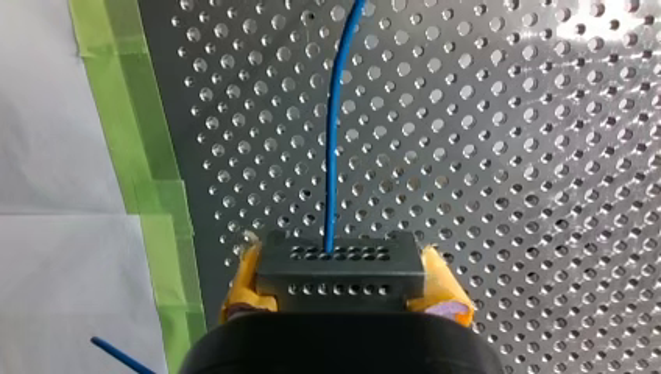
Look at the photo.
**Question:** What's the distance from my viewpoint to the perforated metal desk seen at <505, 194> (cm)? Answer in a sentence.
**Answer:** Seen from the camera, the perforated metal desk seen at <505, 194> lies at a depth of 33.3 cm.

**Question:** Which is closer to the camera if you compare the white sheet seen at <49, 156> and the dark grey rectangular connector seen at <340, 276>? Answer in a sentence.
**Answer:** Between the white sheet seen at <49, 156> and the dark grey rectangular connector seen at <340, 276>, the one that comes first in depth is the dark grey rectangular connector.

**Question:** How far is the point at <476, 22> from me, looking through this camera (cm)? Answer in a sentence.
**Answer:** Measured from the camera, the point at <476, 22> is 30.2 cm away.

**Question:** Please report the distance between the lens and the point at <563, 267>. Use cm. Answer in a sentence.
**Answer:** Seen from the camera, the point at <563, 267> lies at a depth of 34.6 cm.

